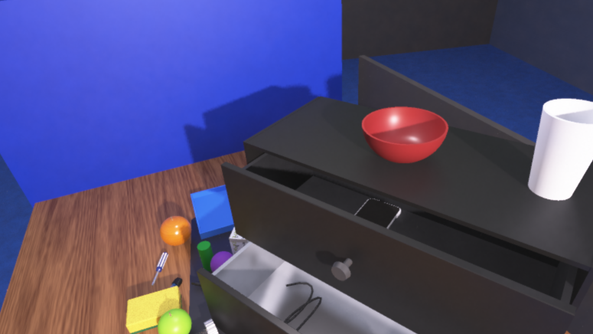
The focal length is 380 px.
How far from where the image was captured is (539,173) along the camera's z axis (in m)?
0.47

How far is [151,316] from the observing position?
2.429ft

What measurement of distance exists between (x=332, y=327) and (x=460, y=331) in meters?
0.31

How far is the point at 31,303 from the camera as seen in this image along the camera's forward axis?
2.721 ft

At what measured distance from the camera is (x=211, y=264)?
2.720 ft

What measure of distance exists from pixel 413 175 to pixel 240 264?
1.249 feet

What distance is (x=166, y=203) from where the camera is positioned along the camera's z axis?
3.609ft

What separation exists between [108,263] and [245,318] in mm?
477

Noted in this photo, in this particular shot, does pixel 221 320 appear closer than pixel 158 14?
Yes

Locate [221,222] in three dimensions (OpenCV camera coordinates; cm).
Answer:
(-20.0, 14.8, 100.5)

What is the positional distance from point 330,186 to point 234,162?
0.54 m

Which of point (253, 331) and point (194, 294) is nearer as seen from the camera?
point (253, 331)

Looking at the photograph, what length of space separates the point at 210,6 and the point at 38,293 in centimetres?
83.2

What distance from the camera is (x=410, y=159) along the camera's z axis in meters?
0.54

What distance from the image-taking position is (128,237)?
98.7cm

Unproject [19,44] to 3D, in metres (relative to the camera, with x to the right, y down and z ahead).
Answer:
(-0.683, -0.300, 0.949)

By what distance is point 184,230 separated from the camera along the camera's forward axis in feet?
3.02

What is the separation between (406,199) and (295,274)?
0.41 meters

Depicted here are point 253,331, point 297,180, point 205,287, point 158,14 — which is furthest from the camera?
point 158,14

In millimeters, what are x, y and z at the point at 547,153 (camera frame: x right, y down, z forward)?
(303, -16, 453)

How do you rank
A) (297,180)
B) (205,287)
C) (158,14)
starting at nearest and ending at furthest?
(205,287)
(297,180)
(158,14)

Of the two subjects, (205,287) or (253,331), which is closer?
(253,331)

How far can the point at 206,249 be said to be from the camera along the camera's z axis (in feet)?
2.74
